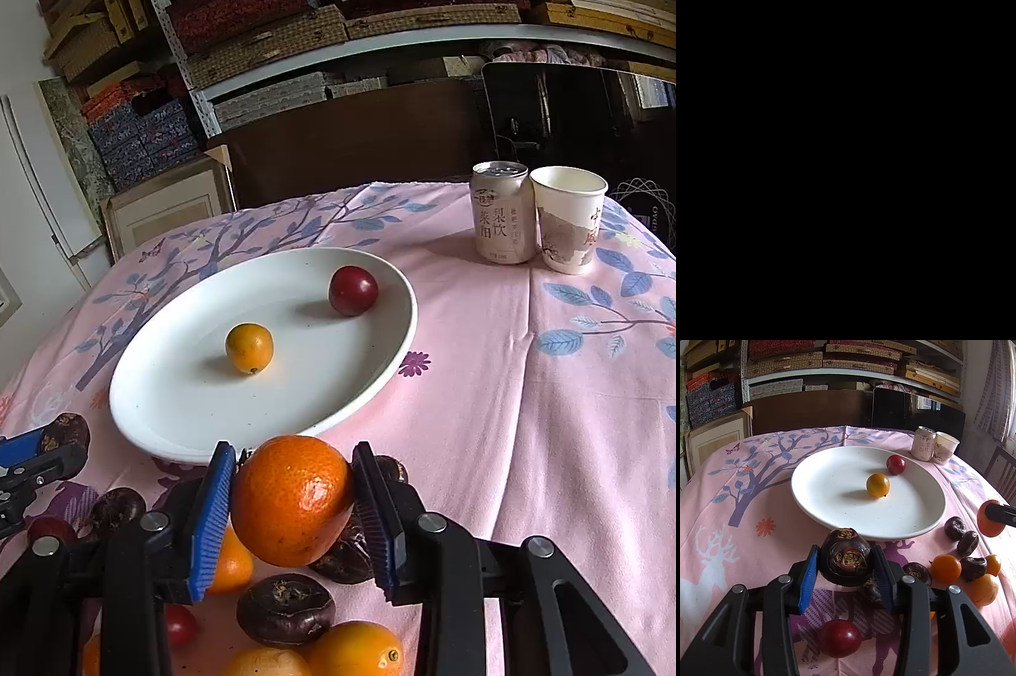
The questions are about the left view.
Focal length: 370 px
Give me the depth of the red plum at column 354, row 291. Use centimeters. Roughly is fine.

29

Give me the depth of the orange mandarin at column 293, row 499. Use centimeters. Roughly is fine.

10

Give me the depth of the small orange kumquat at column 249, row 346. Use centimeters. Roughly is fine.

27

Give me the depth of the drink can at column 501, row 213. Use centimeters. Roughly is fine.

30

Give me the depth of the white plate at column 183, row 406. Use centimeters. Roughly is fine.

27

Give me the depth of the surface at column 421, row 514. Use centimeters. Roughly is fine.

8

